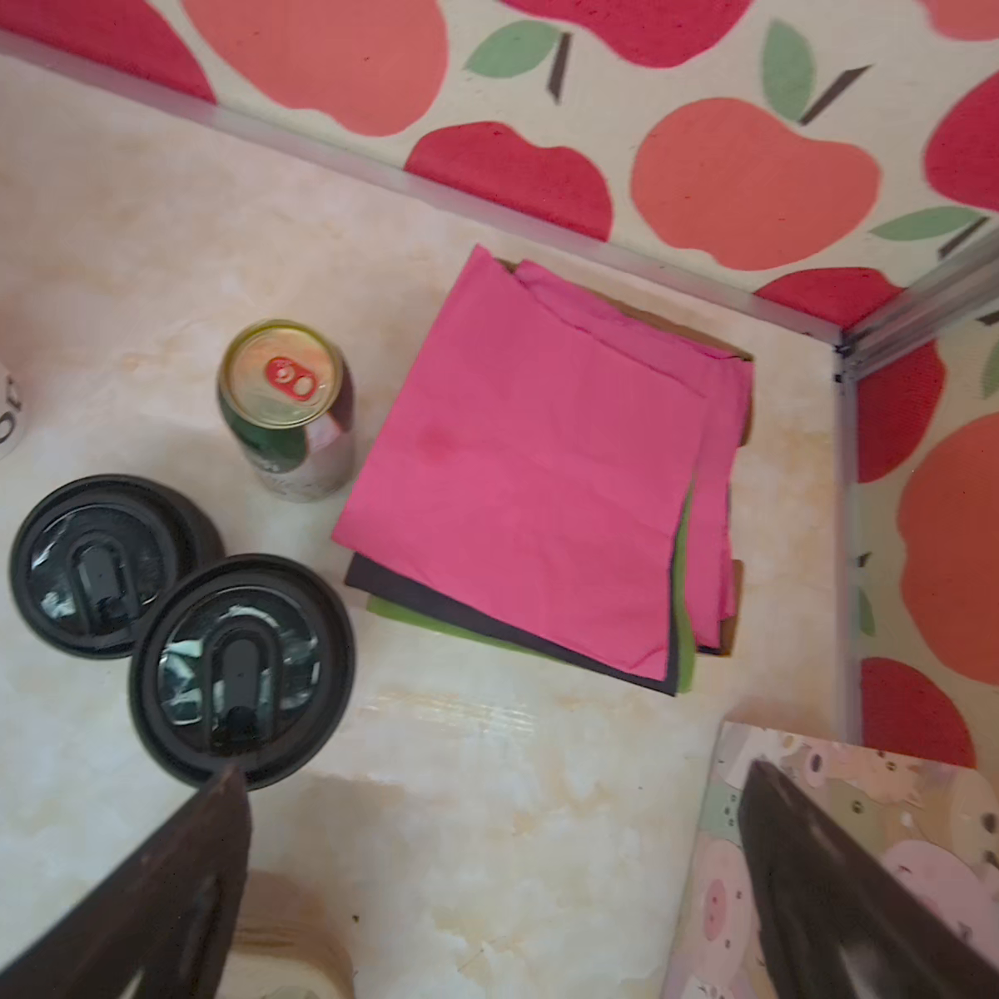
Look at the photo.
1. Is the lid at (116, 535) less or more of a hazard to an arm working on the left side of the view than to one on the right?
more
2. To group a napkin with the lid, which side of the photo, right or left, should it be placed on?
left
